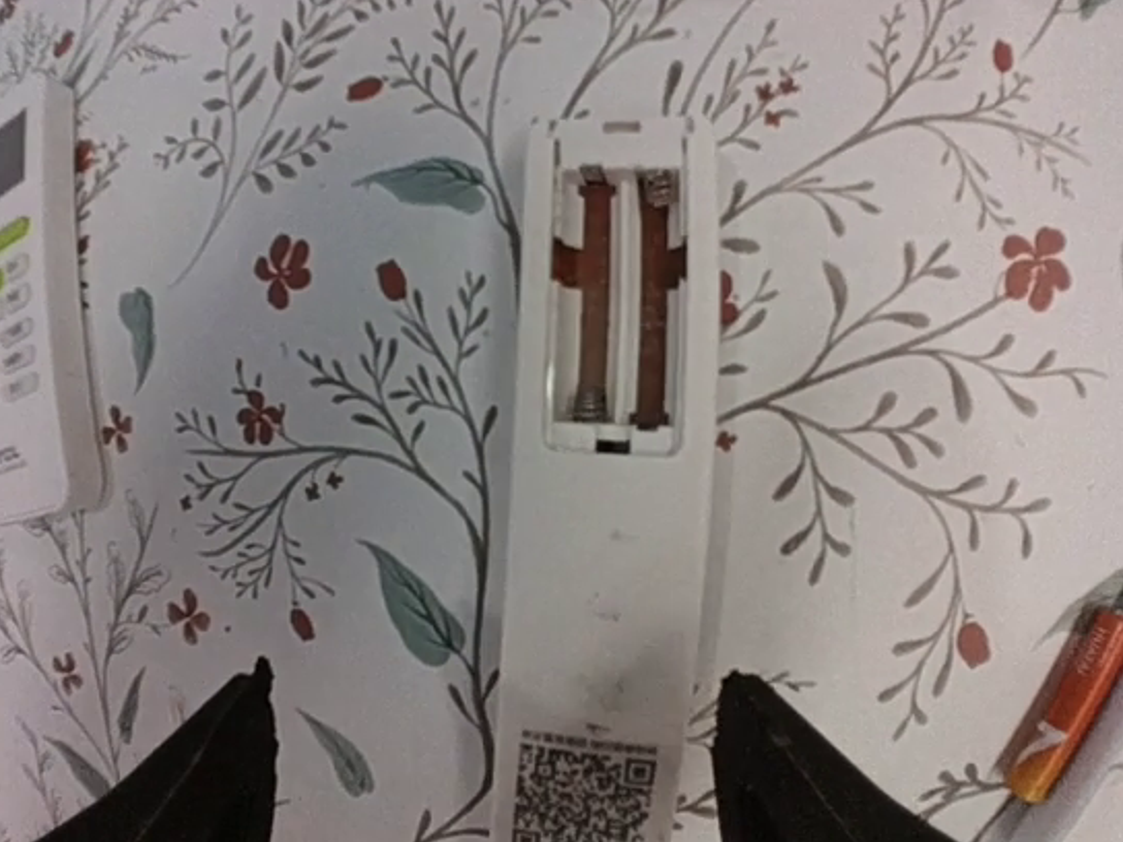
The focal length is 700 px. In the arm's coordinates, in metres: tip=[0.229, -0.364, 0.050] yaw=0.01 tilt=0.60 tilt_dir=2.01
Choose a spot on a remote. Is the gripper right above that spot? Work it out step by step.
Remote: at (603, 554)
Going straight down, the gripper lands at: (534, 662)
Gap right in the image: about 0.012 m
Gap up in the image: about 0.021 m
Image right, in the arm's axes = (cos(yaw), sin(yaw)) = (cos(0.01), sin(0.01)) = (1.000, 0.010)
Image up, in the arm's axes = (-sin(yaw), cos(yaw)) = (-0.010, 1.000)
Move = gap right * image right + gap up * image up = 0.012 * (1.000, 0.010) + 0.021 * (-0.010, 1.000) = (0.012, 0.021) m
Goal = tip + move = (0.229, -0.364) + (0.012, 0.021) = (0.241, -0.343) m
Length of the move = sqrt(0.012^2 + 0.021^2) = 0.024 m
Lined up (within 0.02 m)? 0.024 >= 0.02, so no
